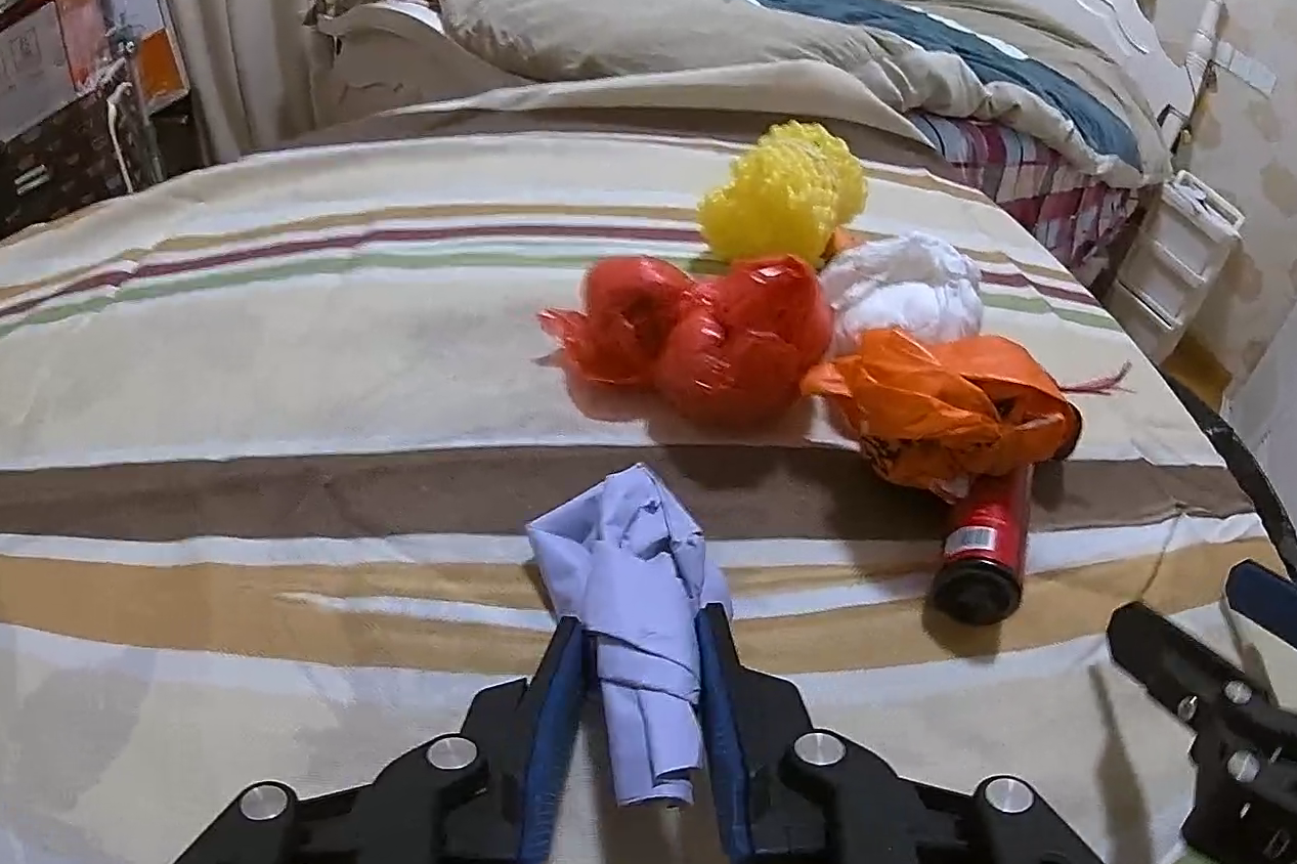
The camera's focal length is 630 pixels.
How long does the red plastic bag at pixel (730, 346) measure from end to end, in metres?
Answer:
Probably 0.077m.
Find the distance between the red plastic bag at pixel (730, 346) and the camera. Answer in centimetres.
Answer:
The camera is 15.3cm from the red plastic bag at pixel (730, 346).
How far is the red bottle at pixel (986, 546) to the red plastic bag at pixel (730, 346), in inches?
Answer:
~3.1in
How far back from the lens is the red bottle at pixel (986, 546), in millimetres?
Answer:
Roughly 131mm.
